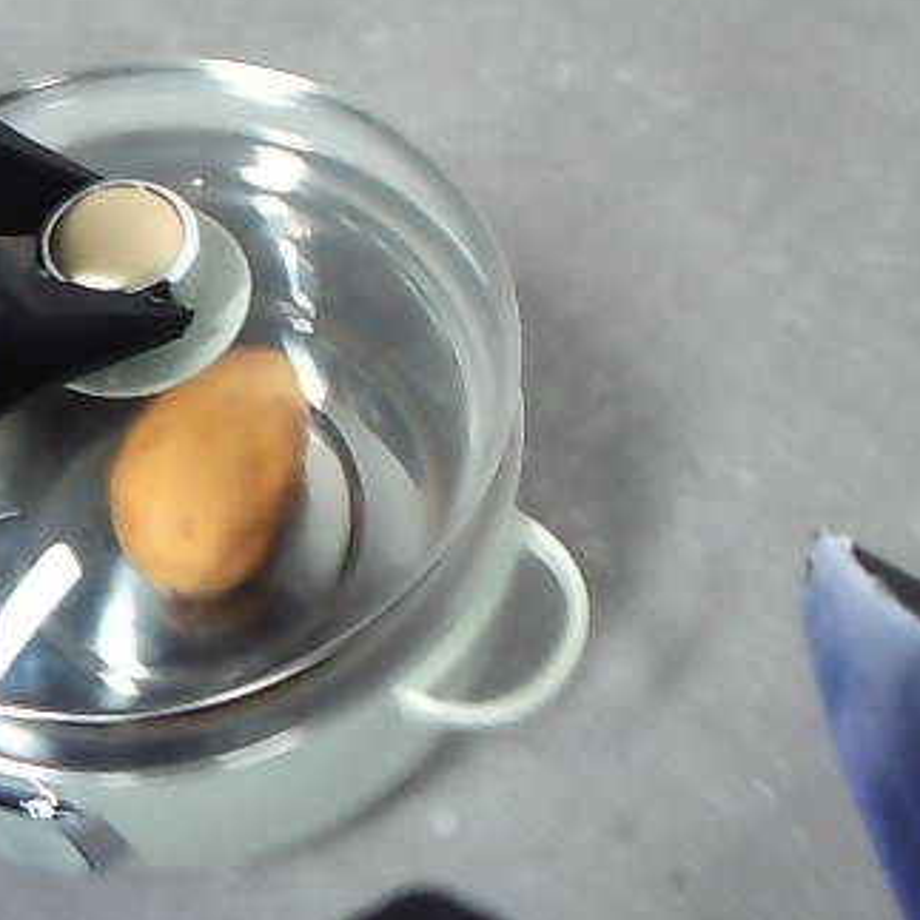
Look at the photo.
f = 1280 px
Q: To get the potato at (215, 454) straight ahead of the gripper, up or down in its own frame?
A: down
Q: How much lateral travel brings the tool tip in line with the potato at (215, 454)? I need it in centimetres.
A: left 6.4
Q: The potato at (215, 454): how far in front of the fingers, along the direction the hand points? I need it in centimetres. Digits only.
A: 27.8
